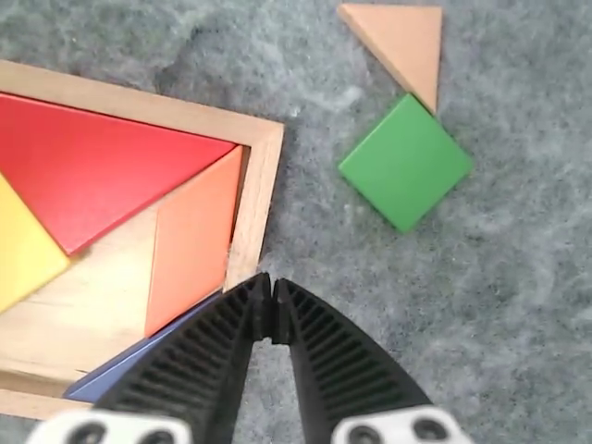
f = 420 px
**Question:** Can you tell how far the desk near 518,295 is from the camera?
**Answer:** 6.6 inches.

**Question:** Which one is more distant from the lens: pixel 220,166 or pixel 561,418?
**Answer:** Pixel 561,418.

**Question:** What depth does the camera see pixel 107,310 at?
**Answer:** 6.1 inches.

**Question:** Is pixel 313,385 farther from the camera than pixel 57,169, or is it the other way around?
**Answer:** Pixel 57,169.

